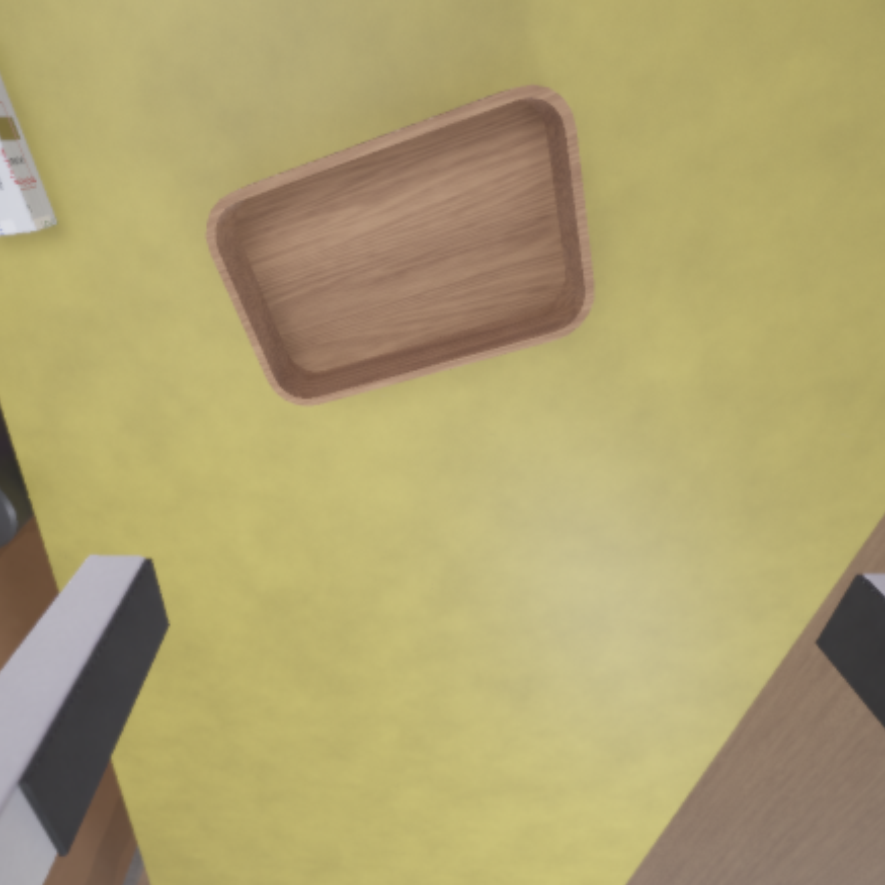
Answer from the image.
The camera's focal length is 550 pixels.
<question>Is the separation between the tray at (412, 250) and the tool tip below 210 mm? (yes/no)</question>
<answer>No</answer>
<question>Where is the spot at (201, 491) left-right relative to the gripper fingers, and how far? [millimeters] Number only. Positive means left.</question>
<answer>161</answer>
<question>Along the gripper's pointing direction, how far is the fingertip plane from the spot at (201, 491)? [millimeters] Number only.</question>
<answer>283</answer>
